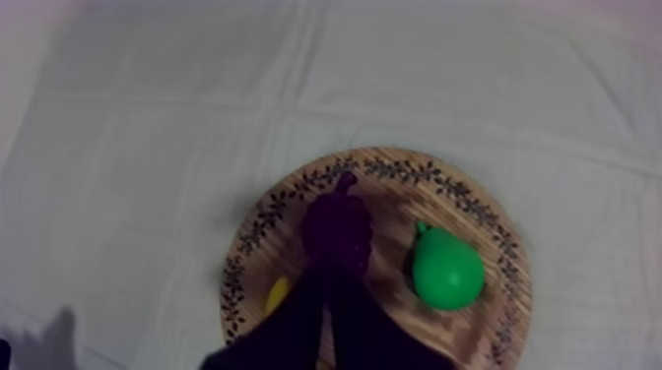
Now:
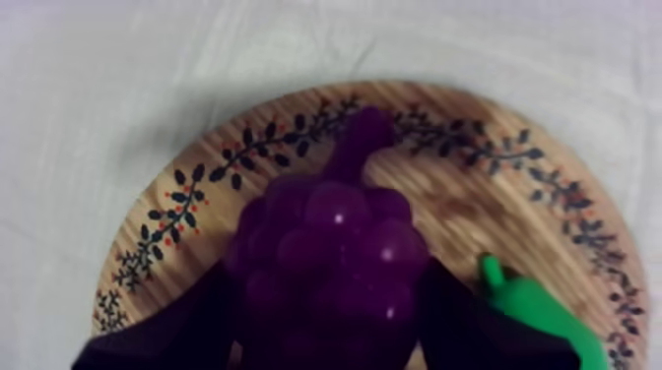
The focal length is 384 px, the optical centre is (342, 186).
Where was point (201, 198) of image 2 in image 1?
[285, 205]
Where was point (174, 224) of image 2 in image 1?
[272, 219]
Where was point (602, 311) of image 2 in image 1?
[490, 246]
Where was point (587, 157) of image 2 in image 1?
[471, 170]
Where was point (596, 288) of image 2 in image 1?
[483, 234]
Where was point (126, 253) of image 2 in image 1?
[245, 236]
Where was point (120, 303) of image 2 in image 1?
[241, 262]
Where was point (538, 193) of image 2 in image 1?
[440, 189]
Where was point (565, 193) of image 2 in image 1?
[455, 188]
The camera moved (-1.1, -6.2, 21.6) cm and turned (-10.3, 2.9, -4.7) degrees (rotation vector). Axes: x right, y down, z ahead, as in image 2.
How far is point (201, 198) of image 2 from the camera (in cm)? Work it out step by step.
In image 1: (285, 205)
Lens distortion: too large to triangulate
Depth ~ 17.3 cm
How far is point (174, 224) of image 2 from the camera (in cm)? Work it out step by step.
In image 1: (272, 219)
Lens distortion: too large to triangulate
Depth ~ 17.3 cm
